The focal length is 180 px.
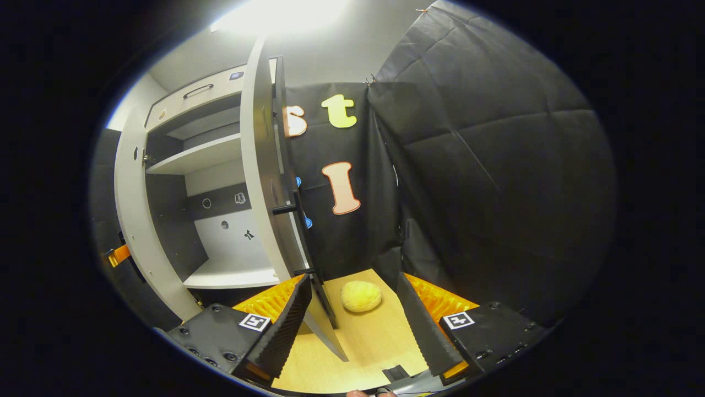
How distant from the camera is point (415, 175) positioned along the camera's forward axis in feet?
2.509

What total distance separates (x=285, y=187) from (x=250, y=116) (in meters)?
0.251

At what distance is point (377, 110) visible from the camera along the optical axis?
2.831 feet

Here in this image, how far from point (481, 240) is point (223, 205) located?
86.7 centimetres

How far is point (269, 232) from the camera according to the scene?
15.1cm

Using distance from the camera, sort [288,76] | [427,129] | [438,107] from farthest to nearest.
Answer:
[288,76], [427,129], [438,107]

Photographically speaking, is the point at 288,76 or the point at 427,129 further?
the point at 288,76

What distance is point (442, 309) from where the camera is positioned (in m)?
0.078

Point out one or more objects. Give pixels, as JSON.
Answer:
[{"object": "wooden floor", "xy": [375, 342]}]

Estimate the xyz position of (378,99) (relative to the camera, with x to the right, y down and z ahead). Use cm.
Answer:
(14.0, -64.9, 81.9)

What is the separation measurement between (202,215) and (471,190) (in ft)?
2.937

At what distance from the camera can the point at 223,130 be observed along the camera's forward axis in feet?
1.384

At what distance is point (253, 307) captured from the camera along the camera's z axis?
7.9 cm

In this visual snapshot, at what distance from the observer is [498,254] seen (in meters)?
0.393

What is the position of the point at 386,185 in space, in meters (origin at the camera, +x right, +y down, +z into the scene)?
(0.181, -0.106, 0.933)

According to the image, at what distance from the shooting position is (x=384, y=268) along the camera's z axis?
100.8 cm

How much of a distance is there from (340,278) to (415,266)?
43.3 cm

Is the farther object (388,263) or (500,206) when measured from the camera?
(388,263)
